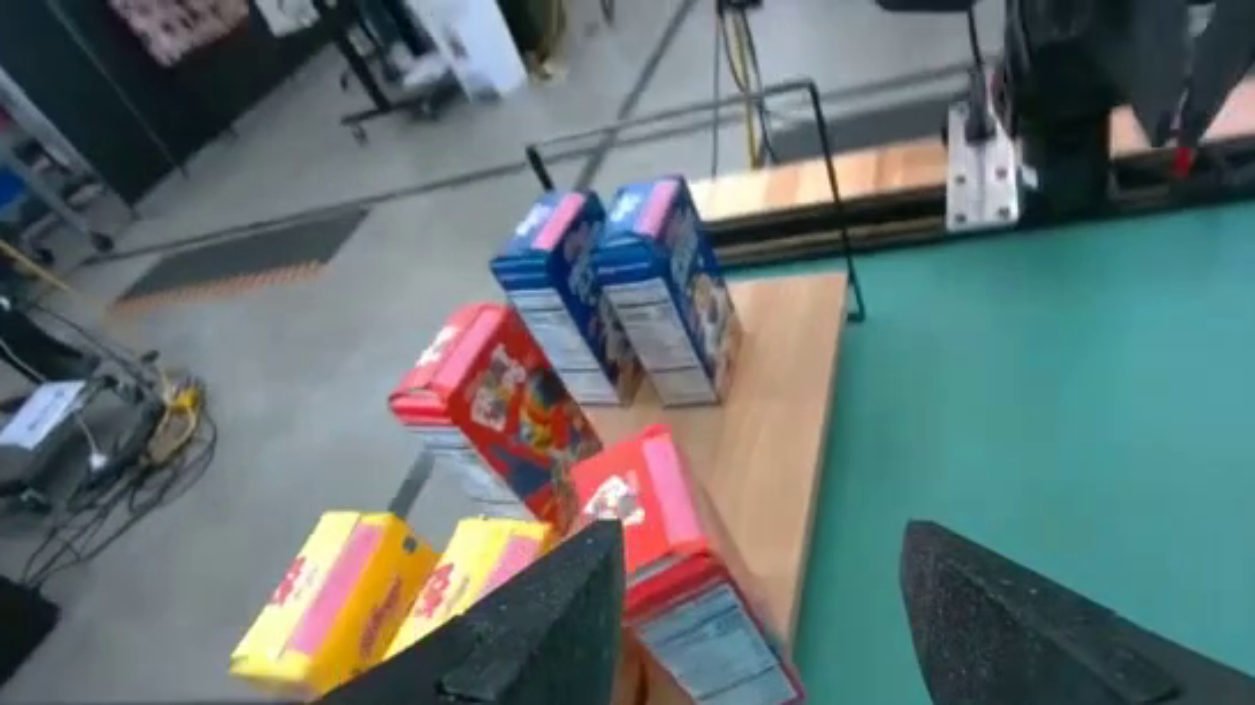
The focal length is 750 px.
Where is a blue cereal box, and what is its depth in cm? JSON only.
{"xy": [539, 266], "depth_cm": 41.9}
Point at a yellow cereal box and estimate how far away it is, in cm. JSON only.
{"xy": [318, 634], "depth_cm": 27.2}
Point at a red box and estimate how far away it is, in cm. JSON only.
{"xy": [698, 625], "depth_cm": 26.0}
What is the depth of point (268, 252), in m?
3.397
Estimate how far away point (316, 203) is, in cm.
361.6
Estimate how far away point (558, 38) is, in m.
4.022
